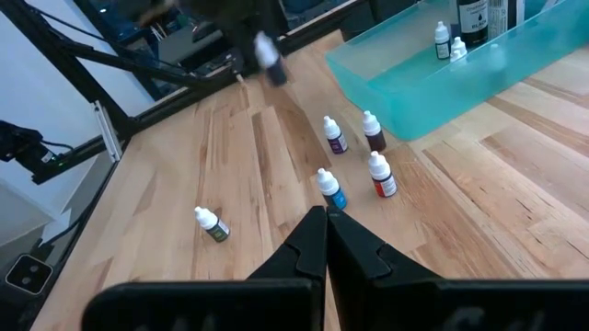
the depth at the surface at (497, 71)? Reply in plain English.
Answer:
It's about 30.1 cm away.
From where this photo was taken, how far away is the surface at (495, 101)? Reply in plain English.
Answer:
About 31.4 cm from the camera.
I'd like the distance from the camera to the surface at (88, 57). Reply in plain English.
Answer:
61.5 cm, roughly.
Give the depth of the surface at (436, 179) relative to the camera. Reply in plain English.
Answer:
Roughly 27.2 cm.
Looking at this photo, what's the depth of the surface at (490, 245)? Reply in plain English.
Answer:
Looks like 21.1 cm.
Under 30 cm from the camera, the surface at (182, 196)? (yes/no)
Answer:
no
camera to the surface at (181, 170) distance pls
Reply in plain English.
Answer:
About 49.3 cm.
